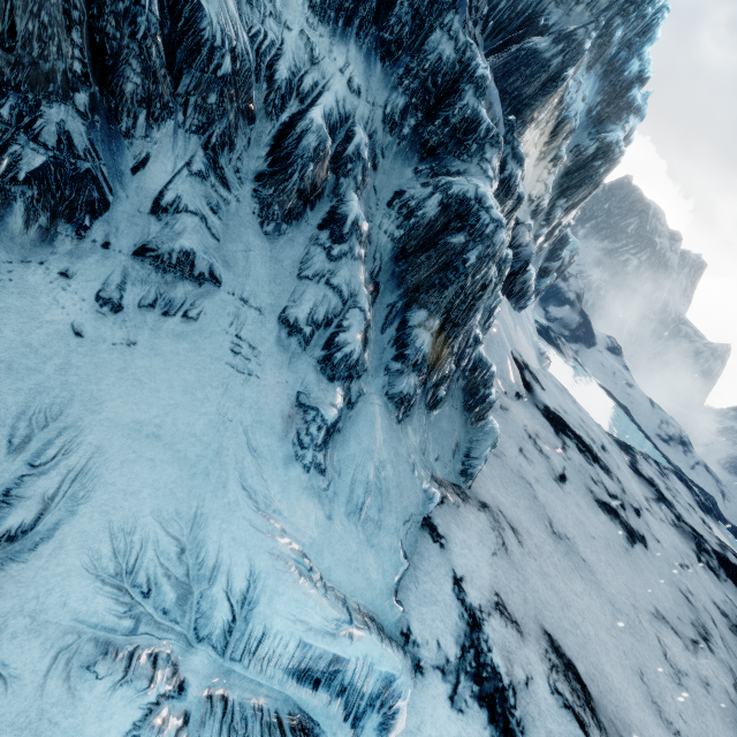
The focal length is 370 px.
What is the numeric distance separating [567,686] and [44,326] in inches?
248

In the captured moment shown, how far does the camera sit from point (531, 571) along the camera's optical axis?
5.78m

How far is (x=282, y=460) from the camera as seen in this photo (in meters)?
3.06

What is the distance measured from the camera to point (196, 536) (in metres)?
2.31

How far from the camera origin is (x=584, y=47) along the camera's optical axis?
13703 mm

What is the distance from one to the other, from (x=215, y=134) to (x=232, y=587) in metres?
3.34

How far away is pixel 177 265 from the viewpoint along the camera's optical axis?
277cm

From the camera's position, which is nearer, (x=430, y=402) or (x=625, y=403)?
(x=430, y=402)

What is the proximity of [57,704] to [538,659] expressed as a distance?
4.77m

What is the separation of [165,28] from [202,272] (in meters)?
1.62

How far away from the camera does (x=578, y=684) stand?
4633 mm

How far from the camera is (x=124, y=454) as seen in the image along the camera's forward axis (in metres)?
2.23

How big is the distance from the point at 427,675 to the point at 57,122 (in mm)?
5066

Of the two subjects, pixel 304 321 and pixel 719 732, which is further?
pixel 719 732

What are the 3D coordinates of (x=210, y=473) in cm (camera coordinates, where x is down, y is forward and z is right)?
(72, 254, -109)

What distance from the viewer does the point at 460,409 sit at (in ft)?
20.2

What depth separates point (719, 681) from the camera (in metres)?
7.73

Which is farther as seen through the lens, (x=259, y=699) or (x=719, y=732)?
(x=719, y=732)

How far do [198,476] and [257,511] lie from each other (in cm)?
51

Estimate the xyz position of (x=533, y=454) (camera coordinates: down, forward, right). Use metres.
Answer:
(2.15, 9.23, 4.14)

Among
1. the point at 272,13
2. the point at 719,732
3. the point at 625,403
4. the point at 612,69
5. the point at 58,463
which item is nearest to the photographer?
the point at 58,463

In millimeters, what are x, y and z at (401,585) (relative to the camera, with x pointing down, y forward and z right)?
(2281, 3873, 345)

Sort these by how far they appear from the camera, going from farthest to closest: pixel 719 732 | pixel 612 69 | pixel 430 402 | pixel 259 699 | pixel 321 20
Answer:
pixel 612 69 > pixel 719 732 > pixel 430 402 > pixel 321 20 > pixel 259 699
